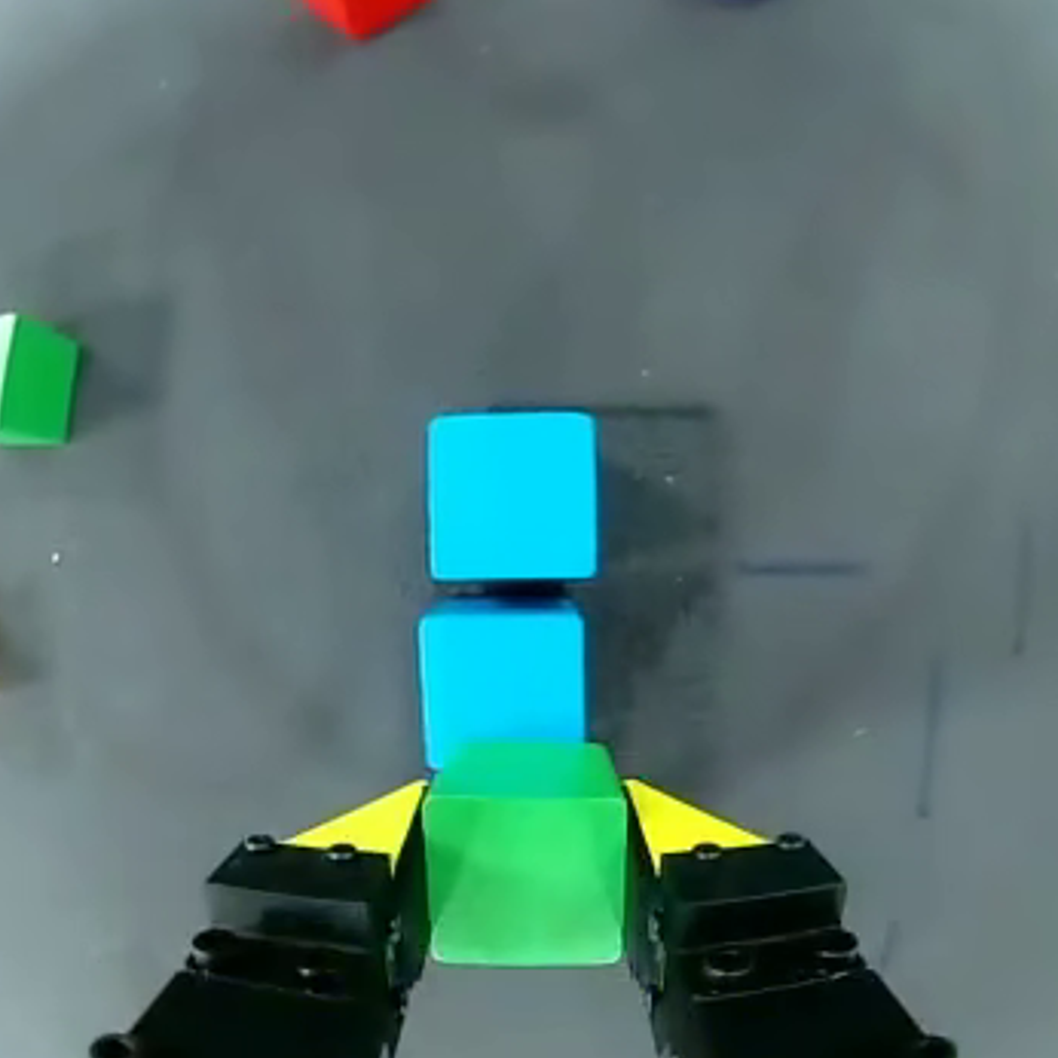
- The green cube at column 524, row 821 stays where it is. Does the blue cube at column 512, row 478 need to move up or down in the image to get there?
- Down.
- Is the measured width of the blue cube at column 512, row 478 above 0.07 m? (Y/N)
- N.
